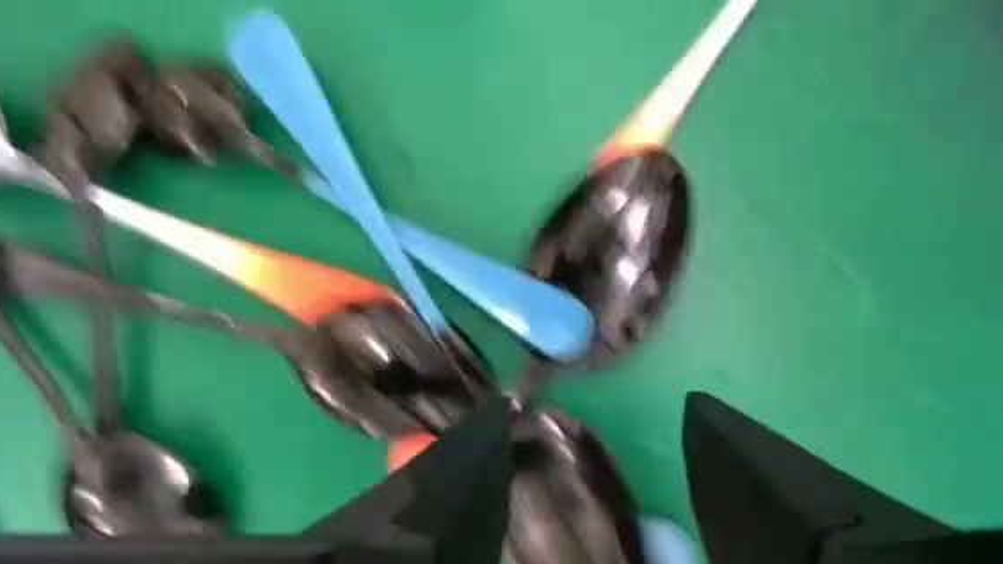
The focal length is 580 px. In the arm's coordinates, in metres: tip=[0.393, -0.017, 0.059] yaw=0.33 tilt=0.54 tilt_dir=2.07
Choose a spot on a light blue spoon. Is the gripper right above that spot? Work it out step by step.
Light blue spoon: at (539, 312)
Spot straight below the gripper: (594, 422)
Gap right in the image ≈ -0.016 m
Gap up in the image ≈ 0.032 m
Image right, in the arm's axes = (cos(yaw), sin(yaw)) = (cos(0.33), sin(0.33)) = (0.946, 0.324)
Image up, in the arm's axes = (-sin(yaw), cos(yaw)) = (-0.324, 0.946)
Move = gap right × image right + gap up × image up = -0.016 × (0.946, 0.324) + 0.032 × (-0.324, 0.946) = (-0.026, 0.025) m
Target = tip + move = (0.393, -0.017) + (-0.026, 0.025) = (0.367, 0.008) m
Length of the move = √((-0.026)² + 0.025²) = 0.036 m
Lined up (within 0.02 m)? 0.036 ≥ 0.02, so no
